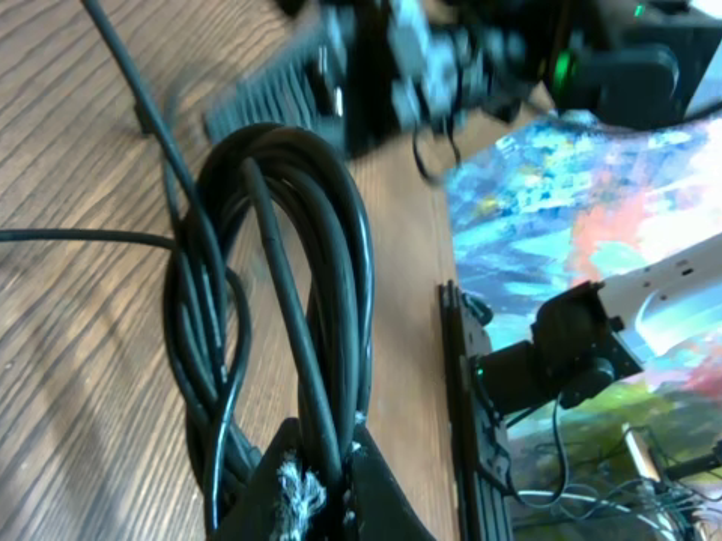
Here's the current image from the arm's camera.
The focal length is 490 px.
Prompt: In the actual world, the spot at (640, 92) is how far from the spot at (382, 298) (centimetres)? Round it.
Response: Best guess: 27 centimetres.

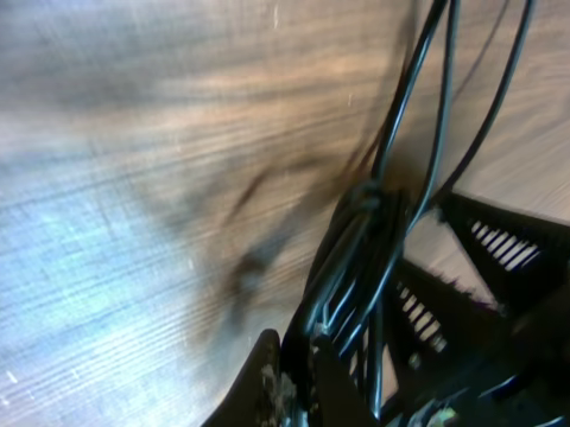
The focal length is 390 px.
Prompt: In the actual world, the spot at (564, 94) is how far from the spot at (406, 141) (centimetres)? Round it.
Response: Best guess: 17 centimetres.

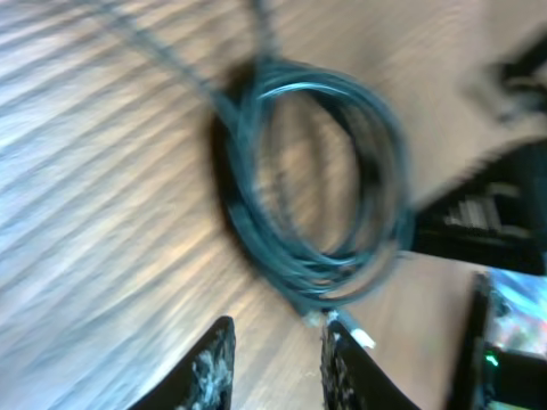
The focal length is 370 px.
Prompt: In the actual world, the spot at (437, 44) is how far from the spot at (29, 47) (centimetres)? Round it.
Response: Best guess: 44 centimetres.

